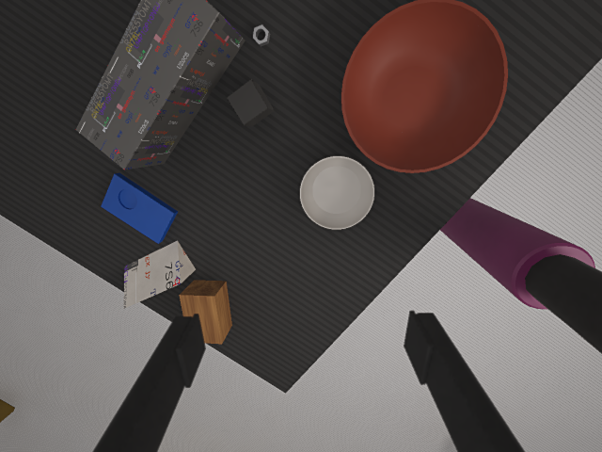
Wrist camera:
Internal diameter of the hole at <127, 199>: 3 centimeters
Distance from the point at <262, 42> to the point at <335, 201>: 19 centimeters
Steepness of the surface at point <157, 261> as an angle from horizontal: 40°
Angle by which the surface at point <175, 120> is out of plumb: 0°
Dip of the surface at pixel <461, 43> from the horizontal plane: 45°
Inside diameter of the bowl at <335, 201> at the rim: 8 centimeters
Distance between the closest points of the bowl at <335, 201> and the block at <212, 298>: 17 centimeters
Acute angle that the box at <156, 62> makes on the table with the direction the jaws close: 48°
